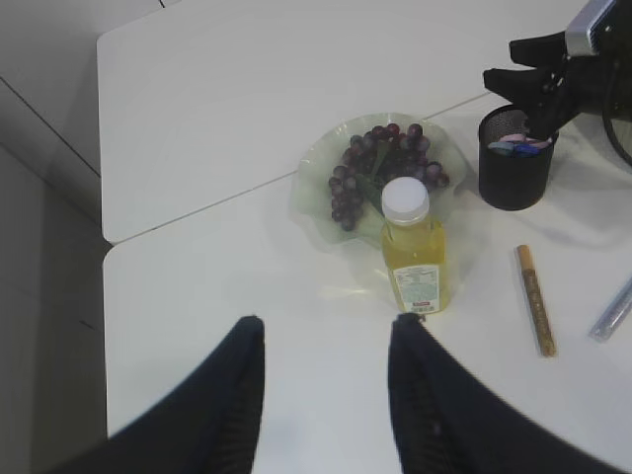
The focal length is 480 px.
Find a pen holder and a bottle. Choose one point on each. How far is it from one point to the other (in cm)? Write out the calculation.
Pen holder: at (512, 180), depth ≈ 55.9 cm
Bottle: at (413, 236), depth ≈ 43.7 cm
Offset in the image plane ≈ 15.0 cm
Depth offset = 55.9 - 43.7 = 12.2 cm
Total distance = √(offset in the image plane² + depth offset²) = √(15.0² + 12.2²) = 19.3 cm
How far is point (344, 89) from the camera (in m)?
0.802
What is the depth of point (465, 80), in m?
0.746
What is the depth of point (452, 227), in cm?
61.6
